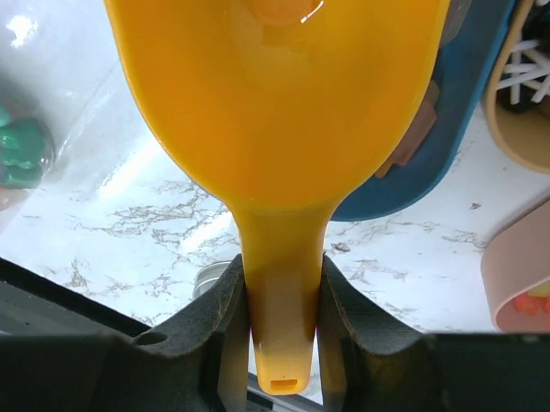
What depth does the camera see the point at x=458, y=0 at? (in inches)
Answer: 4.7in
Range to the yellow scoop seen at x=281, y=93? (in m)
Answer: 0.081m
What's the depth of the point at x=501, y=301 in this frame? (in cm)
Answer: 19.1cm
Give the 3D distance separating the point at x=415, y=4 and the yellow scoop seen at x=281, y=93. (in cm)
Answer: 3.0cm
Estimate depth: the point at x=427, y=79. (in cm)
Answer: 7.8cm
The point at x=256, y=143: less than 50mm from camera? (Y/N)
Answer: N
